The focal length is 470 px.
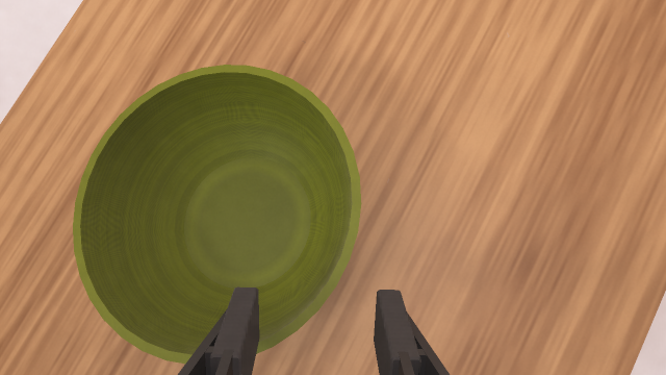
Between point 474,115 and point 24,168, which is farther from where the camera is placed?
point 24,168

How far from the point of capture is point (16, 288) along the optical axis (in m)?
0.21

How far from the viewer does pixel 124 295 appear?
0.548 ft

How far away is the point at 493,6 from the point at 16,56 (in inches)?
9.31

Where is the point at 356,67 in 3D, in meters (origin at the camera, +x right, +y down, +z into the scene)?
(0.010, -0.053, 0.205)

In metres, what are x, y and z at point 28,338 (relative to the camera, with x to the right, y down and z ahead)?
(-0.131, 0.065, 0.201)

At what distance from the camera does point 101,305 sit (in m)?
0.16

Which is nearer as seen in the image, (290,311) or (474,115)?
(290,311)

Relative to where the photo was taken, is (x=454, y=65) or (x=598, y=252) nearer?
(x=598, y=252)

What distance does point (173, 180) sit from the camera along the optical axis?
195 millimetres

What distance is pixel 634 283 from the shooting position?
0.540 ft

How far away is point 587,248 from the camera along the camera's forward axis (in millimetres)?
170

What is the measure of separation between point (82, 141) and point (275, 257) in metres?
0.11

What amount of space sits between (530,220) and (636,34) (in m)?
0.09

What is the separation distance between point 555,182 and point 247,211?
121mm

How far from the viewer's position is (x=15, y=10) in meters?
0.25

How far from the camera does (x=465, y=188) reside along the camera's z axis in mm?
183
